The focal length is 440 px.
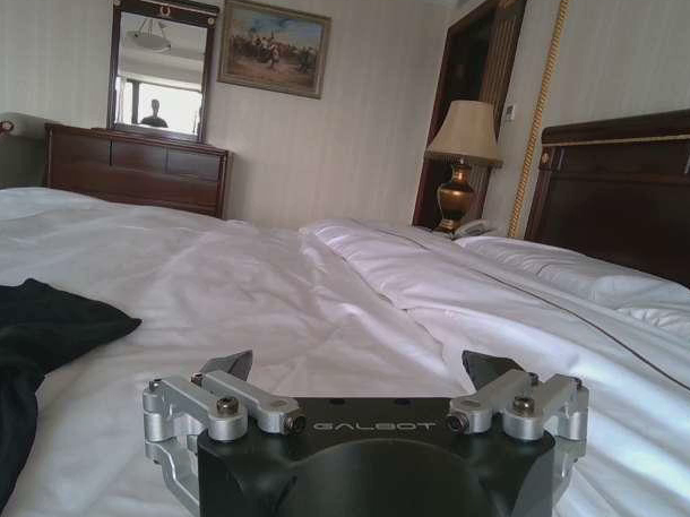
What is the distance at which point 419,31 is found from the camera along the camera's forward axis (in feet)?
11.604

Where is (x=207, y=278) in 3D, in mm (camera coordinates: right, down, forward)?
(-245, 36, 786)

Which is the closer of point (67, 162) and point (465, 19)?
point (67, 162)

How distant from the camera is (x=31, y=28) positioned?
307.9 centimetres

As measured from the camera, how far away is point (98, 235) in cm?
97.1

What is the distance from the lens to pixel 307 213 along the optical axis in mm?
3695

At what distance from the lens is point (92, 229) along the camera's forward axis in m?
1.035

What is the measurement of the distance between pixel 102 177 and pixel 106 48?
1.040 metres

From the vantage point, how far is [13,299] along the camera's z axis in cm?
55.8

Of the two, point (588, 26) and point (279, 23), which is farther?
point (279, 23)

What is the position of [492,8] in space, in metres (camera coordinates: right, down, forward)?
(0.946, -1.604, 2.830)

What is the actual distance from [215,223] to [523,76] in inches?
73.88

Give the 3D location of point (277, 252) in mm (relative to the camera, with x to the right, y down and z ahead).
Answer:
(-169, -14, 1110)

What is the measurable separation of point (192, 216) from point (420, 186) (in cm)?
254.7

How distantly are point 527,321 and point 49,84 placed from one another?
3.785m

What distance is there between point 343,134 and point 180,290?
10.166 feet

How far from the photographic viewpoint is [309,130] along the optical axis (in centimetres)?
355.7

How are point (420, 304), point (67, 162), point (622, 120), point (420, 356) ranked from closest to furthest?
1. point (420, 356)
2. point (420, 304)
3. point (622, 120)
4. point (67, 162)

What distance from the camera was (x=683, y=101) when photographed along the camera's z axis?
4.719ft

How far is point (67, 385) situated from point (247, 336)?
0.228 meters

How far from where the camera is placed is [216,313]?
0.653 m

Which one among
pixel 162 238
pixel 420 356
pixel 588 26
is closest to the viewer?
pixel 420 356

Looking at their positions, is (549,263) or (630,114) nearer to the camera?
(549,263)
